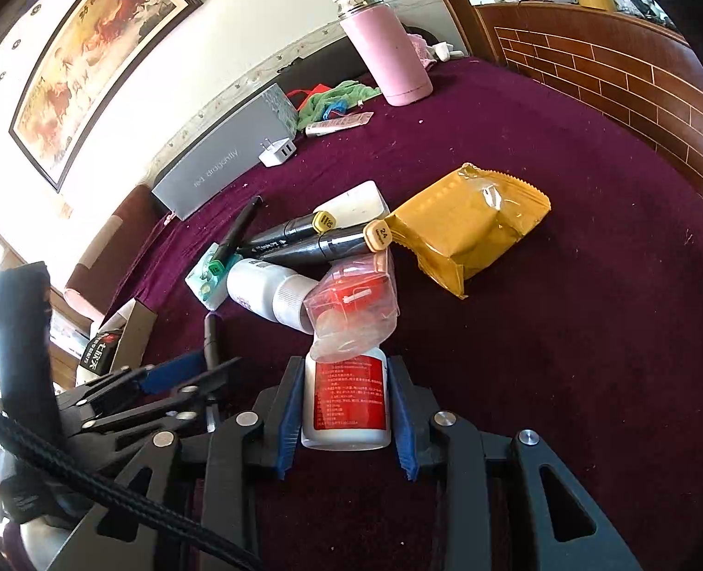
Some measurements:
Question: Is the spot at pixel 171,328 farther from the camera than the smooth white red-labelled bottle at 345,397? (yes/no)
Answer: Yes.

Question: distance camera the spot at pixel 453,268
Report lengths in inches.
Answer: It's 4.7 inches away.

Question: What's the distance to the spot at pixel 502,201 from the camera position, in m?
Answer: Looks like 0.122 metres.

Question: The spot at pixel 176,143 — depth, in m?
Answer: Approximately 1.388 metres.

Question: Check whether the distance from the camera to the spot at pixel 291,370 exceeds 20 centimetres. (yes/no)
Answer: No.

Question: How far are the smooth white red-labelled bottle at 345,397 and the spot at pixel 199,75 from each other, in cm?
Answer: Estimated: 184.6 centimetres.

